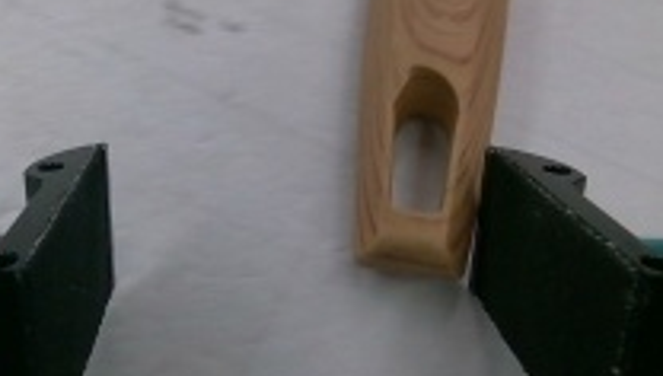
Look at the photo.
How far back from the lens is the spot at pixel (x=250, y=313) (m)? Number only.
0.109
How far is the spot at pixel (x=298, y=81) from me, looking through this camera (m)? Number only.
0.127
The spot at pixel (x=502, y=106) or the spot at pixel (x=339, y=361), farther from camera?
spot at pixel (x=502, y=106)
